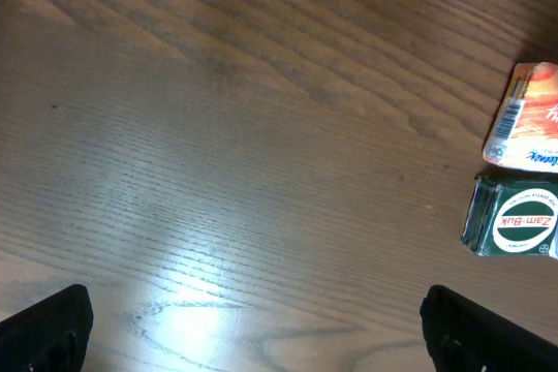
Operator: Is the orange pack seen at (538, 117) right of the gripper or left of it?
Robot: Right
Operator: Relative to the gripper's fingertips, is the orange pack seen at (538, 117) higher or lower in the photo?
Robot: Higher
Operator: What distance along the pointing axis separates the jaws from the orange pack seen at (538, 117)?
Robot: ~16.2 cm
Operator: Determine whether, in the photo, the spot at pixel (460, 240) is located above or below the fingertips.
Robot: Above
